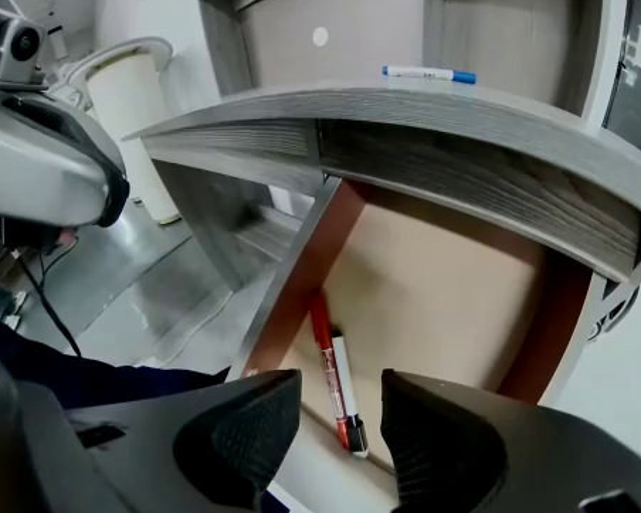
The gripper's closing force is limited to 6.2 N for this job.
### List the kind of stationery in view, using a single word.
Markers

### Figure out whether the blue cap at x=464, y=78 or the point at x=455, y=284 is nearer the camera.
The point at x=455, y=284

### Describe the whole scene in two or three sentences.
A gripper with two dark jaws is held over an open drawer in a grey wood-grain piece of furniture. A red marker and a white one with a black cap lie side by side in the drawer, and another white marker with a blue cap rests on the surface above. Pale flooring and some white equipment are visible to the left.

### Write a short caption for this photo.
Gripper above an open drawer

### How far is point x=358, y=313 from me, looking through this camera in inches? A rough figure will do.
7 inches

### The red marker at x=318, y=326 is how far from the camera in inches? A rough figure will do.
7 inches

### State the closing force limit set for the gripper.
The closing force is limited to 6.2 N.

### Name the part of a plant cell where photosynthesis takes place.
The chloroplast

